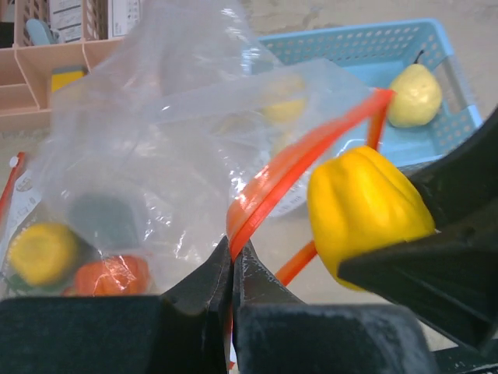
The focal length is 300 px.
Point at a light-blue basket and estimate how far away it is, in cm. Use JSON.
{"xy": [376, 52], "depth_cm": 47.4}
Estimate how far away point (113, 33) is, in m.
0.439
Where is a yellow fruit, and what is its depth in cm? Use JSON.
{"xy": [43, 251], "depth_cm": 34.1}
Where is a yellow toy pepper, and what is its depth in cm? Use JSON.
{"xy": [366, 206], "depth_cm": 17.5}
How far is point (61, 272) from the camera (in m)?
0.341
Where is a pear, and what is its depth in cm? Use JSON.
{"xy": [417, 100], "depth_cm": 41.4}
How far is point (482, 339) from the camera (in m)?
0.144
